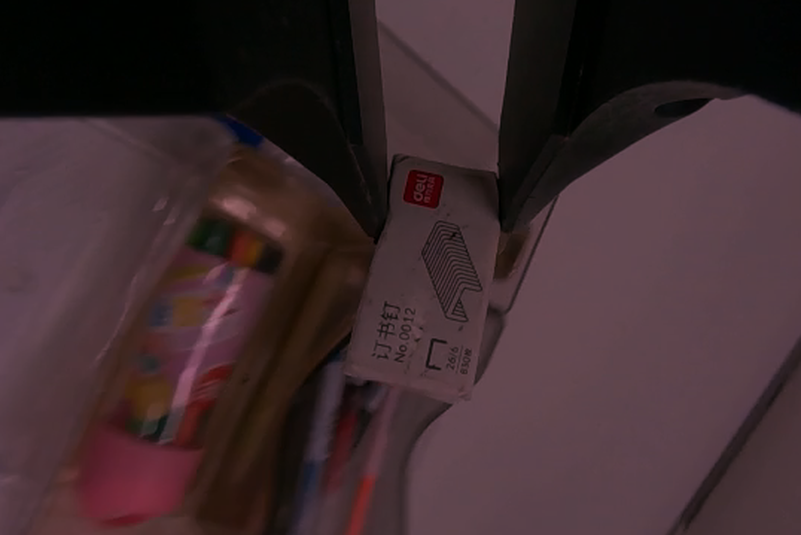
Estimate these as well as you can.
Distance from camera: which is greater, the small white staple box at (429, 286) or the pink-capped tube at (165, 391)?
The pink-capped tube.
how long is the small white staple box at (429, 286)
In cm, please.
It comes to about 5.1 cm.
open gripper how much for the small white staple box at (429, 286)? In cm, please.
About 2.6 cm.
